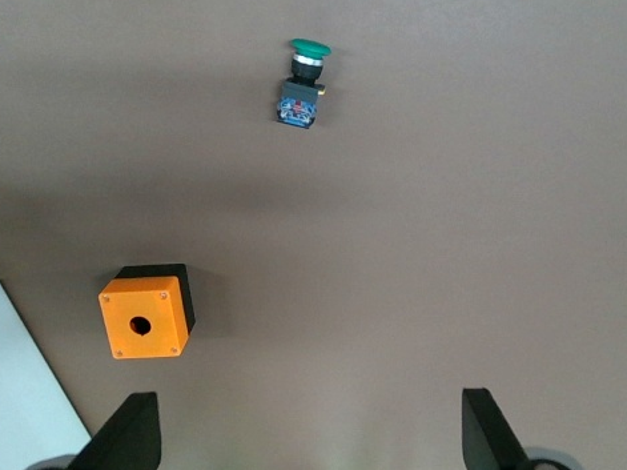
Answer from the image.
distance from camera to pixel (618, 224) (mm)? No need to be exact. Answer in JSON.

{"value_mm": 541}

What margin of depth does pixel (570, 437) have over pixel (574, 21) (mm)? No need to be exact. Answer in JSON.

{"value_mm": 187}

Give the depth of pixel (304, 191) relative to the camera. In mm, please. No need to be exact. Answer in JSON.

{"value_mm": 545}

